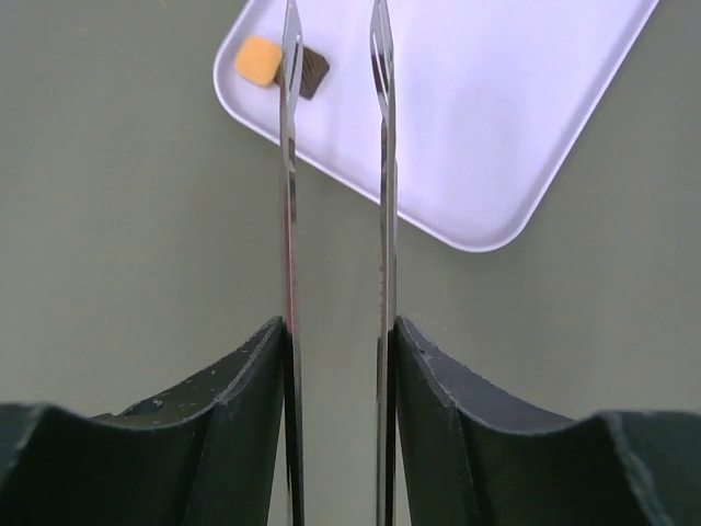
The distance between the camera and the spot at (380,289) comes out to 277 millimeters.
The direct distance between the spot at (490,304) and the spot at (237,100) works out to 210 millimeters.
Comparing the spot at (217,439) with the spot at (237,100), the nearer to the camera is the spot at (217,439).
distance from the spot at (444,243) to the spot at (391,310) is roughly 55 millimeters
The spot at (490,304) is at a depth of 275 millimeters.
